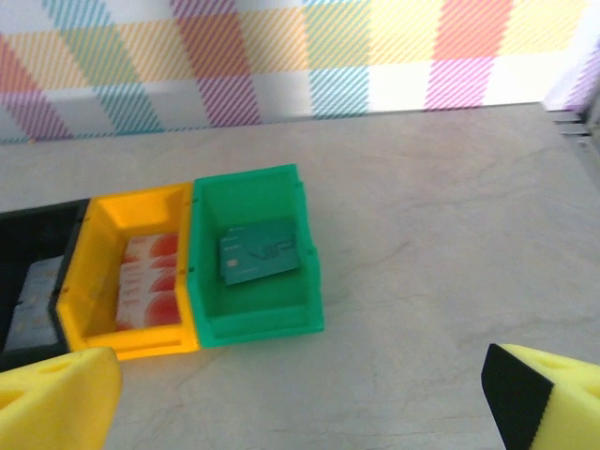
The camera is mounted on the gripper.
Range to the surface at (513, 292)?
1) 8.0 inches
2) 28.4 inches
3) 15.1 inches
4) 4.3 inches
3) 15.1 inches

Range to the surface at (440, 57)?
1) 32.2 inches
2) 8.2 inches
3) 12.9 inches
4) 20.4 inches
4) 20.4 inches

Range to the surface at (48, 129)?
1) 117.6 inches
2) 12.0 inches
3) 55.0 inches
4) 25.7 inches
4) 25.7 inches

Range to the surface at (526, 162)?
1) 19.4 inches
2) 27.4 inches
1) 19.4 inches

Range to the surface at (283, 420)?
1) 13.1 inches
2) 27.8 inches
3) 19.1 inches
1) 13.1 inches

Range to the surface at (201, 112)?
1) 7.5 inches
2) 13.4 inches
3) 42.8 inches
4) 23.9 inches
4) 23.9 inches

